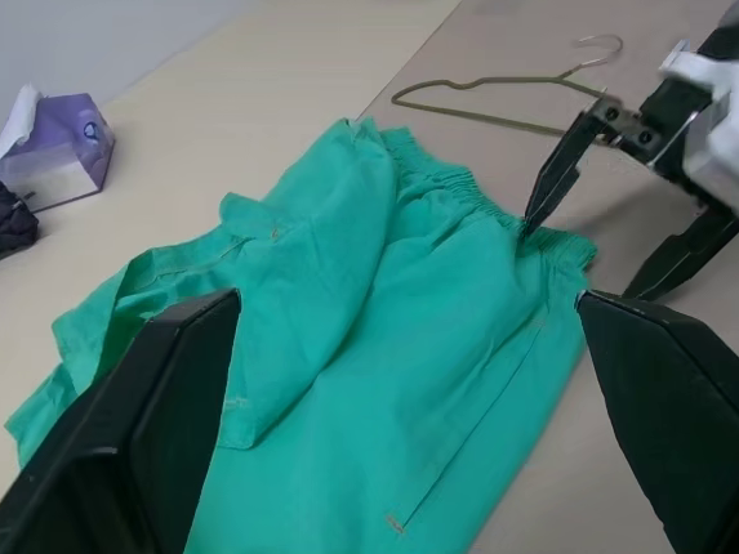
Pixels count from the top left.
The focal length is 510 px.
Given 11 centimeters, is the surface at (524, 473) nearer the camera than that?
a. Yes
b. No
b
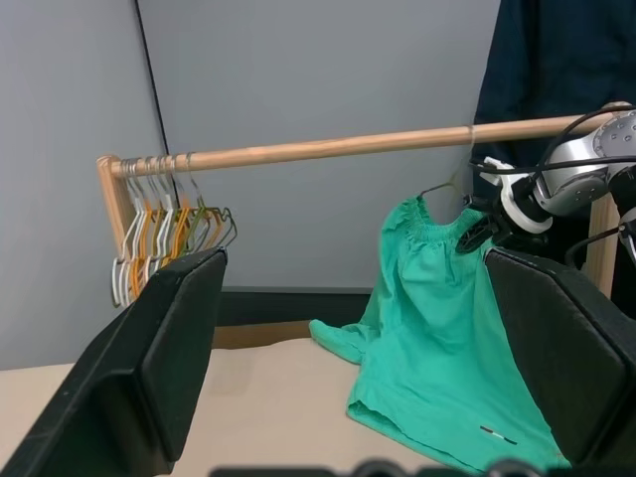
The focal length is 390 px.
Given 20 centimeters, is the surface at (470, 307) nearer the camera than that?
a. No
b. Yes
a
